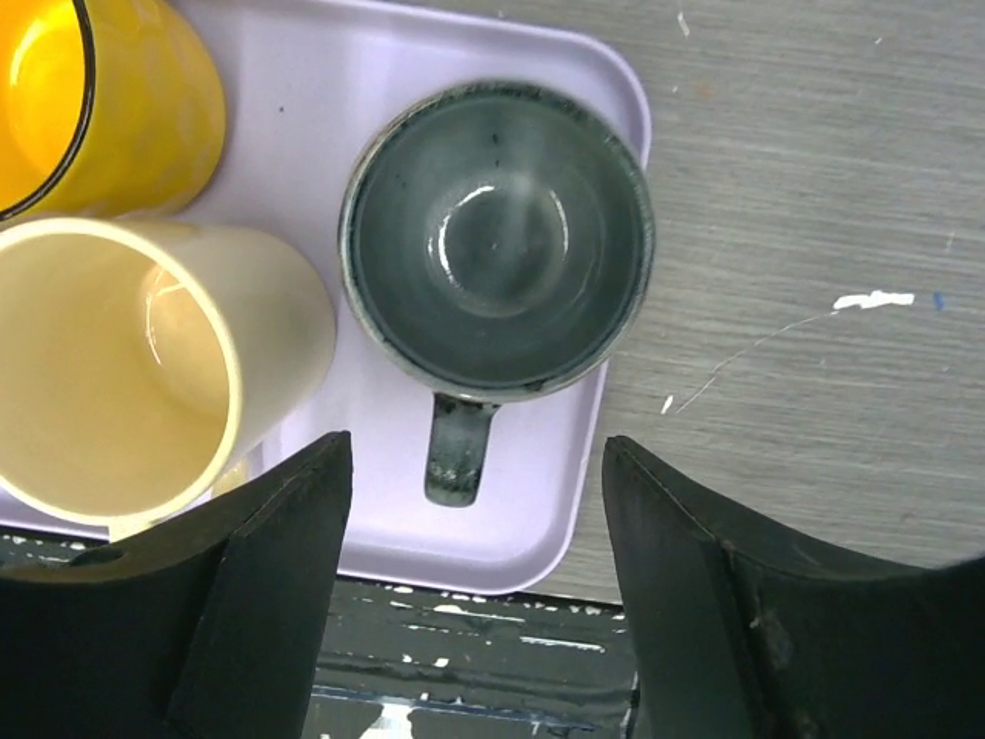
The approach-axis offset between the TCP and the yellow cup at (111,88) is 3 in.
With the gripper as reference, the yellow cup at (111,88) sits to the left.
